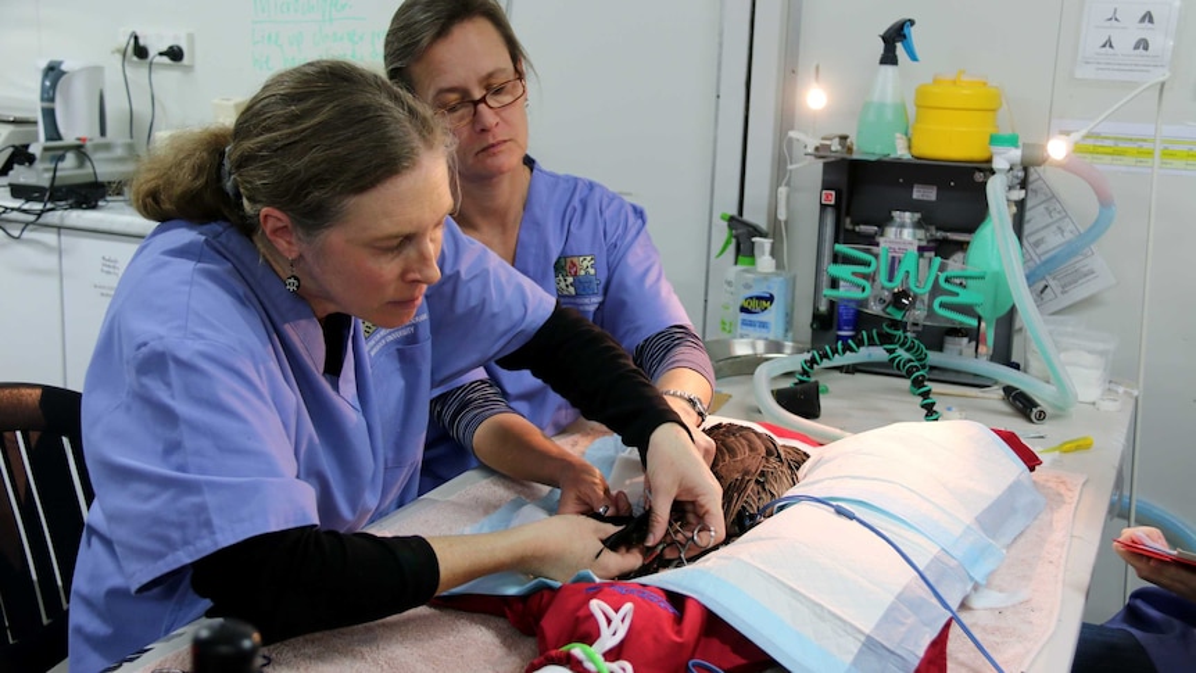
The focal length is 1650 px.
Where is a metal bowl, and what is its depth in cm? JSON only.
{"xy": [747, 354], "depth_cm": 303.3}
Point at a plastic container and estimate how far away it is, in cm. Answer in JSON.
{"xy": [887, 97], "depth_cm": 307.7}
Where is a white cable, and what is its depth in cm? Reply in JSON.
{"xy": [1146, 297], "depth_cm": 290.9}
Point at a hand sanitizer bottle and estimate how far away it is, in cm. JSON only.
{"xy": [765, 297], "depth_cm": 310.9}
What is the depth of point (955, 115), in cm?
300.7
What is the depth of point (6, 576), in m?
2.308
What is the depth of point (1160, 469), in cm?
322.7
